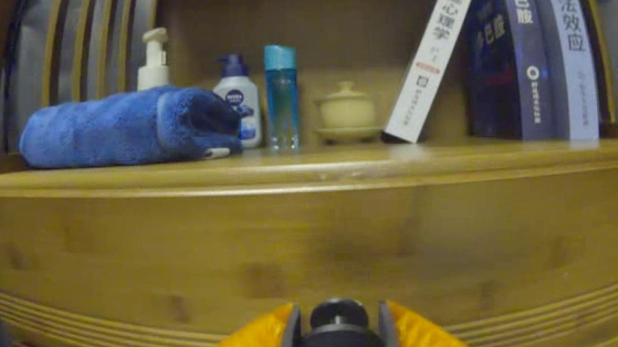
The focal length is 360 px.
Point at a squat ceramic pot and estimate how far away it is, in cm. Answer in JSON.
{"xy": [347, 112], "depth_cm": 40.5}
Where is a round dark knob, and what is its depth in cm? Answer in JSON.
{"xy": [341, 346], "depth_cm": 11.5}
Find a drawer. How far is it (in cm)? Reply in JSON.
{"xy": [335, 255], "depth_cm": 15.5}
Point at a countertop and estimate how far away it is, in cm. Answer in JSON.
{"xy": [335, 165], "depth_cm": 16.4}
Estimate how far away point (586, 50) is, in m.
0.259
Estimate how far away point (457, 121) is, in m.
0.506
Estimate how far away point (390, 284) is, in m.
0.156
